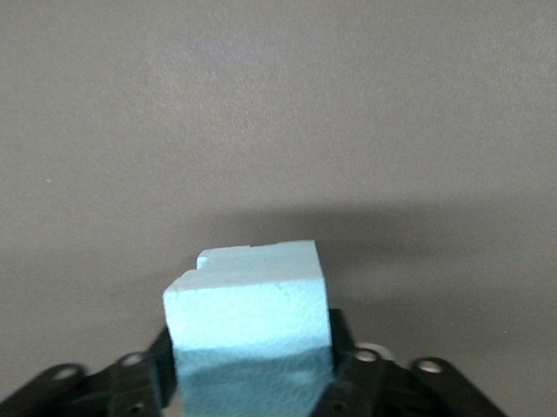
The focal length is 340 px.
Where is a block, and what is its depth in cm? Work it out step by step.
Pixel: (246, 313)
Edges: (173, 341), (329, 325)
Apparent size = √((329 − 173)² + (341 − 325)²) = 157 px
Actual size ≈ 5.7 cm
Depth = focal length × actual size / apparent size = 340 × 5.7 / 157 = 12.3 cm
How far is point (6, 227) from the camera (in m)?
0.177
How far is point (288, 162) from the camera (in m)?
0.171
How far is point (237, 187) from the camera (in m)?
0.173
